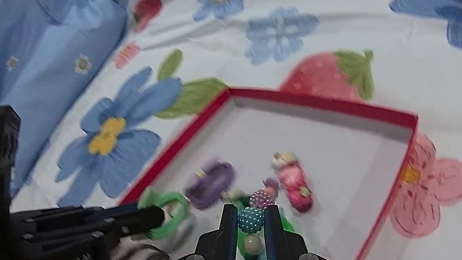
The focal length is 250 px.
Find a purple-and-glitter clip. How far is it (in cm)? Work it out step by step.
Pixel: (205, 188)
Endpoints: (190, 202), (230, 164)
Apparent span = sqrt((230 - 190)^2 + (202 - 164)^2) = 55 px
Physical span: about 5.1 cm
Distance = focal length * physical span / apparent span = 250 * 5.1 / 55 = 23.2 cm
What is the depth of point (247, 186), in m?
0.21
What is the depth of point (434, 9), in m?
0.22
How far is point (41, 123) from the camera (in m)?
0.45
